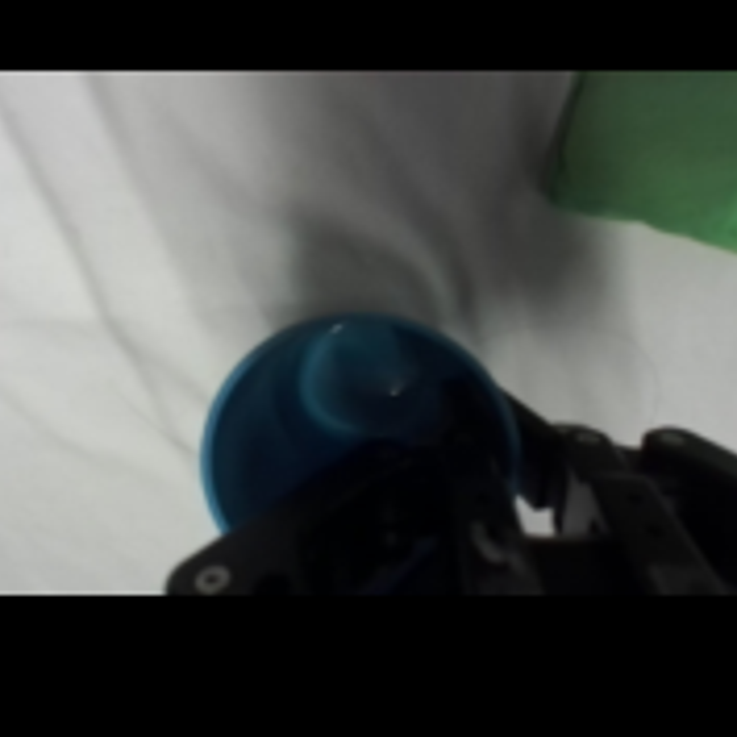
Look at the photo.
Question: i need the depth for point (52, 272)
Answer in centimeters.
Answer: 20.5 centimeters.

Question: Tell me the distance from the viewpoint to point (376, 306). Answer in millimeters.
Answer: 205 millimeters.

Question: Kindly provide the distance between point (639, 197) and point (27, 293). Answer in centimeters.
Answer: 23.2 centimeters.

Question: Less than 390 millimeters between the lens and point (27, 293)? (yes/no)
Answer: Yes.

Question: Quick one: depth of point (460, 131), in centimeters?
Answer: 17.3 centimeters.

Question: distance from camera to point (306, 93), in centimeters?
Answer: 17.0 centimeters.

